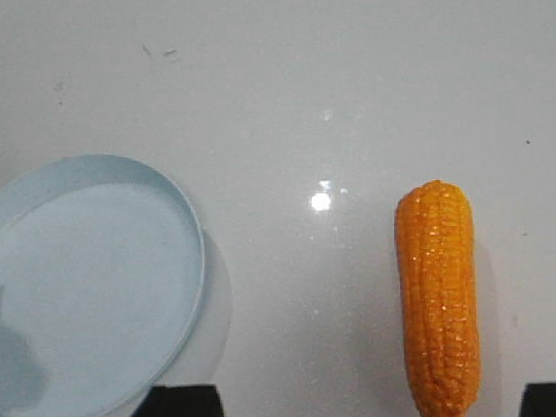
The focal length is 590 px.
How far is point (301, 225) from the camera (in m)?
0.384
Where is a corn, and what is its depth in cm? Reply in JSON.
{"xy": [435, 235], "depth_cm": 31.3}
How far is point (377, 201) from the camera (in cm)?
38.1
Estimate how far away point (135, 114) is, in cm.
44.6
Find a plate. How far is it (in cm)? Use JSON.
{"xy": [91, 260], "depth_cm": 39.8}
